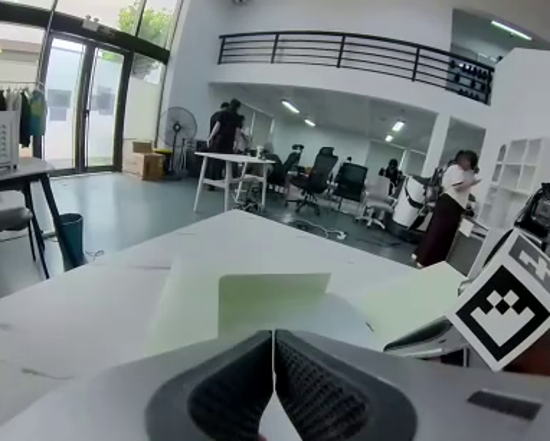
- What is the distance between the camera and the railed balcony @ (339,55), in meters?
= 4.104
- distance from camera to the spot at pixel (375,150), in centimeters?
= 746.9
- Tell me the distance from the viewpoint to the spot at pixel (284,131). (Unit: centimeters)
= 789.0
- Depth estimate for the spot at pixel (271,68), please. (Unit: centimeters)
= 464.8
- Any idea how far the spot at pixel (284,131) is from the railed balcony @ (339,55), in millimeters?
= 3949
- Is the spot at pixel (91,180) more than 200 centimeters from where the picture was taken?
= Yes.
